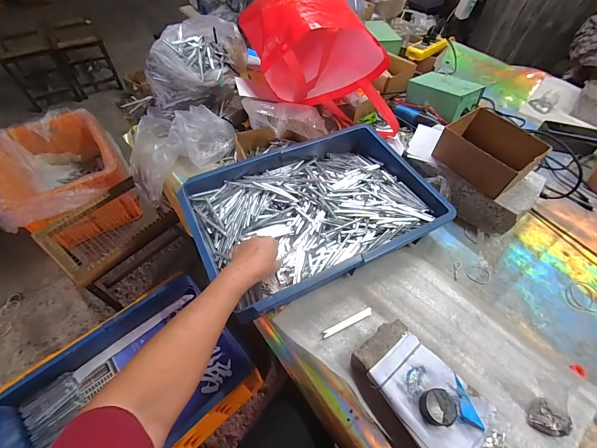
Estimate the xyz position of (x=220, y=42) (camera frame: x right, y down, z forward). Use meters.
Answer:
(-0.187, -0.437, 0.701)

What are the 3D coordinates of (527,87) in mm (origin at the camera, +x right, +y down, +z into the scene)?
(708, -421, 899)

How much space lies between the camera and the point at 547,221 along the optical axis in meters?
0.594

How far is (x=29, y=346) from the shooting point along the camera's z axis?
0.881 meters

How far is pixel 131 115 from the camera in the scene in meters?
0.753

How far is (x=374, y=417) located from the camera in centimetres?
38.9

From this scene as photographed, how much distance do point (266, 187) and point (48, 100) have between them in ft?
5.343

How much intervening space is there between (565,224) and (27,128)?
1662 mm

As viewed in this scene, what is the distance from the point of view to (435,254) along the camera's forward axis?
1.811ft

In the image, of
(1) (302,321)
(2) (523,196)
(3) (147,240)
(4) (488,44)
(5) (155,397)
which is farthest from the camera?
(4) (488,44)

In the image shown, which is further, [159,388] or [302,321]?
[302,321]

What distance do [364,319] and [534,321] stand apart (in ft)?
0.921

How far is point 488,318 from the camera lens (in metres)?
0.468

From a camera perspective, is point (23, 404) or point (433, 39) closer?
point (23, 404)

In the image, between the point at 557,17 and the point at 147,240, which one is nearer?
the point at 147,240

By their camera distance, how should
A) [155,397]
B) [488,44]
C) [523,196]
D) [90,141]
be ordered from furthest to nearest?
1. [488,44]
2. [90,141]
3. [523,196]
4. [155,397]

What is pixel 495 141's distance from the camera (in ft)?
1.863

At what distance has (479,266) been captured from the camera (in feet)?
1.751

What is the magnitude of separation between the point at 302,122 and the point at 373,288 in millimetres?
372

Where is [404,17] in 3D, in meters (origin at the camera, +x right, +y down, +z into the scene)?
(0.431, -0.841, 1.185)

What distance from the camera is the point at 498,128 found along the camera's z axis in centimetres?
55.7

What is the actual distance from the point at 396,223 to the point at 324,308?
202 mm

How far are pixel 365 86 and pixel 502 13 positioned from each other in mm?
1224
